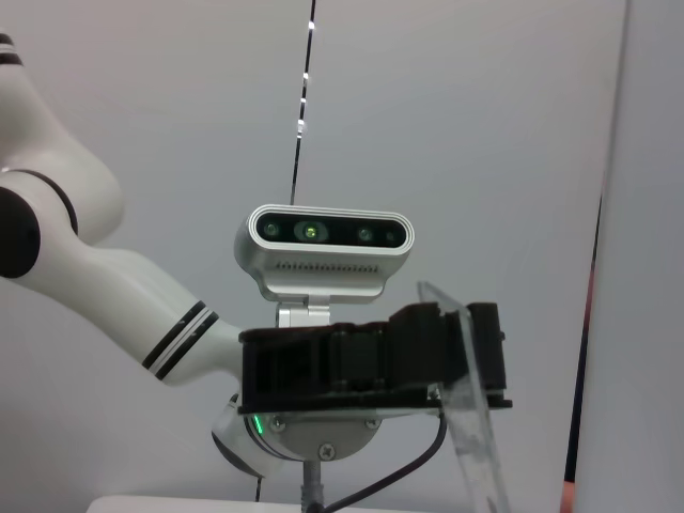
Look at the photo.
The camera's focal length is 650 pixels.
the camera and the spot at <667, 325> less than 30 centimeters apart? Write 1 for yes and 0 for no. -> 0
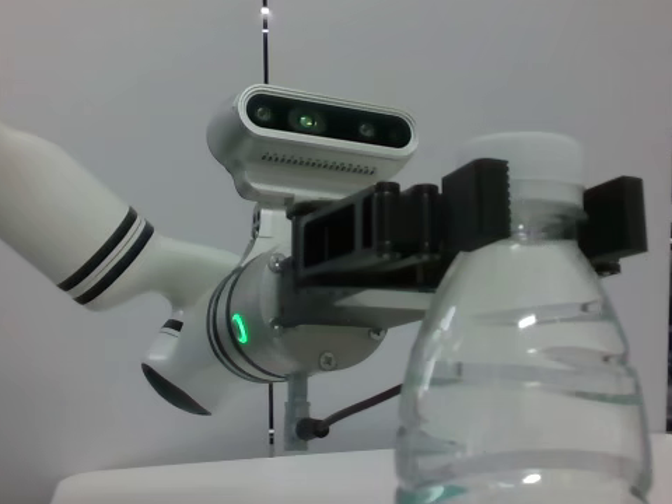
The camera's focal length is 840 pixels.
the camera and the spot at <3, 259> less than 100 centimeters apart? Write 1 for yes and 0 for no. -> 1
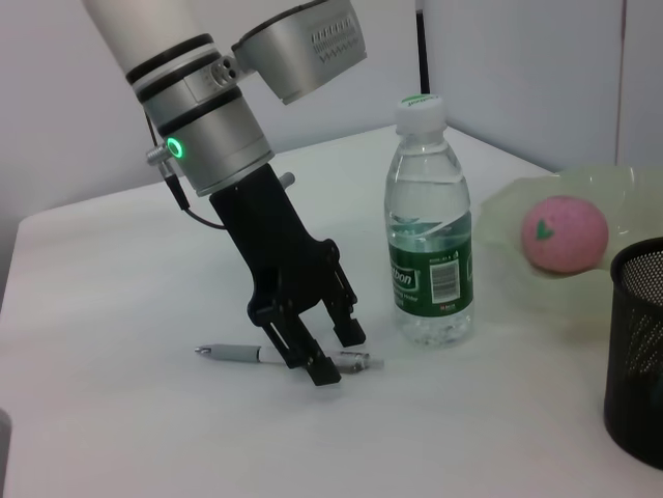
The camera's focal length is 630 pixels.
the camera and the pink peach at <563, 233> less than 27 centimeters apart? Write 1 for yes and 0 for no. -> 0
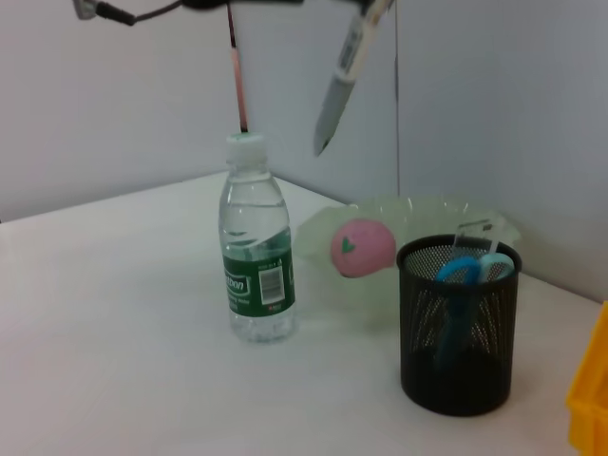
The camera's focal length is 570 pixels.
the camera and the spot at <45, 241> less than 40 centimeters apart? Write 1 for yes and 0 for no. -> 0
